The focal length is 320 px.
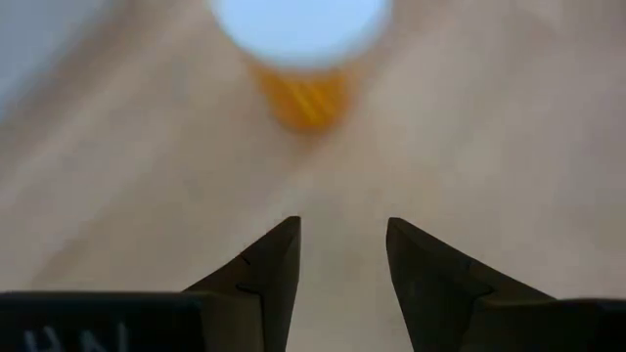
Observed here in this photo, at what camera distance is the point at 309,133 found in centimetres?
13.9

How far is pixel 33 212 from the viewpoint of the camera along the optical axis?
133mm

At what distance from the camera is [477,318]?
0.179 ft

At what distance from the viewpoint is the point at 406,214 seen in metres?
0.135

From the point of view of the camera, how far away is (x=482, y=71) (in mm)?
144

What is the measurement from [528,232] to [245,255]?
12.2 cm

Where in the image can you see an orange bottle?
[301, 93]

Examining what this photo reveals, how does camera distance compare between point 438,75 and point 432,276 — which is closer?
point 432,276

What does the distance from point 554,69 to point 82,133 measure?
0.215 metres

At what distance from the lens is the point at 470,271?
6.6 centimetres

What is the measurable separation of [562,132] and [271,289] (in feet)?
0.484

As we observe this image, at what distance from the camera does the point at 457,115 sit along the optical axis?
141 mm

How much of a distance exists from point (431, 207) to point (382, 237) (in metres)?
0.025

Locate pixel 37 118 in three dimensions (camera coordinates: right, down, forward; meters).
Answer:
(-0.124, -0.027, 0.139)

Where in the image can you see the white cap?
(298,24)

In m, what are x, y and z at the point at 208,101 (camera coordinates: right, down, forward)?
(-0.048, -0.035, 0.141)

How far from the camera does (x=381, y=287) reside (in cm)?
13.1
